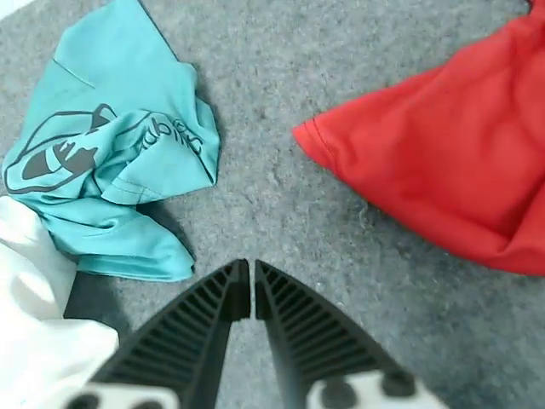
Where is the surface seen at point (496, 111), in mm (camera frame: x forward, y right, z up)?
(229, 136, 53)

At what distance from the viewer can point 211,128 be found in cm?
26.6

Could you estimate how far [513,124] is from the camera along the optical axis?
8.93 inches

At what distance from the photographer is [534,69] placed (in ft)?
0.74

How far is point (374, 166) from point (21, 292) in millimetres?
224

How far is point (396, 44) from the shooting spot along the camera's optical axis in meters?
0.26

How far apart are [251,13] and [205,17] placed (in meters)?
0.03

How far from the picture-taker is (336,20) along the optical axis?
26.0 cm

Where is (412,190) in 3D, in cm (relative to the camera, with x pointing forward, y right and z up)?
(23.0, 8.8, 0.6)

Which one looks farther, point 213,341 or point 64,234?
point 64,234

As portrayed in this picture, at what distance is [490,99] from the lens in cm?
23.0

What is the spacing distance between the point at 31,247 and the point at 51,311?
42mm

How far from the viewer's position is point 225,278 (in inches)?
4.70

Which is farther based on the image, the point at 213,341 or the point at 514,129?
the point at 514,129

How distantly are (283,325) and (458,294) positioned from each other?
18.1 centimetres

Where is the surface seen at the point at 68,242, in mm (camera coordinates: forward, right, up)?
(249, -125, -26)

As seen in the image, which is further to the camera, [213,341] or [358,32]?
[358,32]

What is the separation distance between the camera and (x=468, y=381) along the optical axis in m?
0.23

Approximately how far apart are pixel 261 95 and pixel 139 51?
9.5 cm

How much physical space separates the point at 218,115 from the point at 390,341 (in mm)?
186

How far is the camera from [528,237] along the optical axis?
0.670 feet
